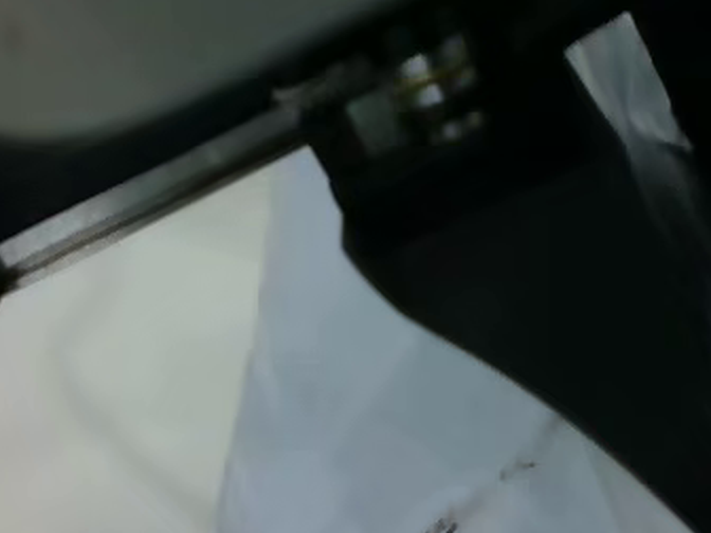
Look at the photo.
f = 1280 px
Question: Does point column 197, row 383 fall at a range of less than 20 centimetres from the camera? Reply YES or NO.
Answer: NO

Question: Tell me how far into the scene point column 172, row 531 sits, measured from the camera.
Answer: 33.5 centimetres

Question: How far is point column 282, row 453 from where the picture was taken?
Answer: 32.6 centimetres

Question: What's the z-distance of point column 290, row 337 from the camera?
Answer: 34.0 centimetres

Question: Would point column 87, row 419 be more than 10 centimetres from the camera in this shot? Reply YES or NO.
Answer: YES

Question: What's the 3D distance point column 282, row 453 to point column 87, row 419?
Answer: 6.1 centimetres

